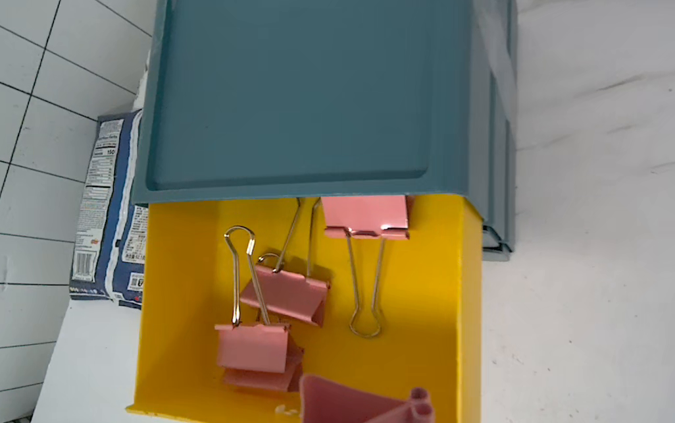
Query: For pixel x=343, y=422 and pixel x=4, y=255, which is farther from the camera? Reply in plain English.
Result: Farther: pixel x=4, y=255
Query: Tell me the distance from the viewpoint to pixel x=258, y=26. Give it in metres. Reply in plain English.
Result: It's roughly 0.239 meters from the lens.
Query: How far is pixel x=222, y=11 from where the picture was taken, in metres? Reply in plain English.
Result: Approximately 0.253 meters.
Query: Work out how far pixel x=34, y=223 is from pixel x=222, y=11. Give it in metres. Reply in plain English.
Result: Somewhere around 0.496 meters.
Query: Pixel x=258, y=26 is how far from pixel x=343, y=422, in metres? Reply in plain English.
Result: Approximately 0.206 meters.
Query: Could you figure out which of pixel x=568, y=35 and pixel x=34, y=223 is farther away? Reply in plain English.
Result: Pixel x=34, y=223 lies farther out.
